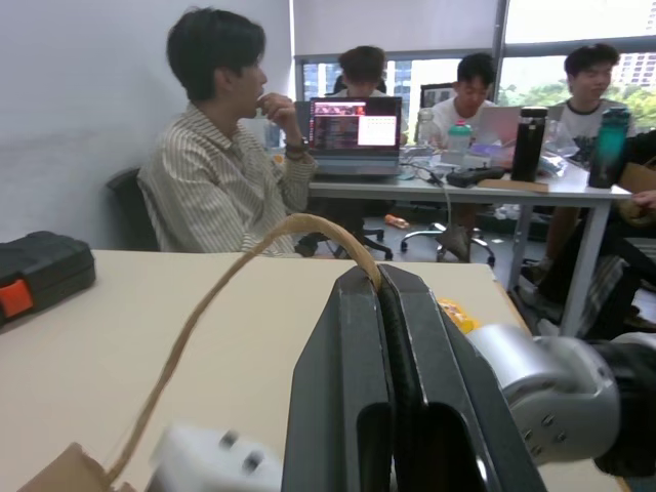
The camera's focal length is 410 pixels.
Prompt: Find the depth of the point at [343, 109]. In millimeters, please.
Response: roughly 1341 millimeters

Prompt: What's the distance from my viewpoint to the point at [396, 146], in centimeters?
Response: roughly 135.9 centimeters

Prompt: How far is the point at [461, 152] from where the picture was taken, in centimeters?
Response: roughly 139.5 centimeters

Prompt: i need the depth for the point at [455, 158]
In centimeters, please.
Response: roughly 139.8 centimeters

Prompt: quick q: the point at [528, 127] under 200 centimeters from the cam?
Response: yes

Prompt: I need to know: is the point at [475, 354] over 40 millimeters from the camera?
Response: yes

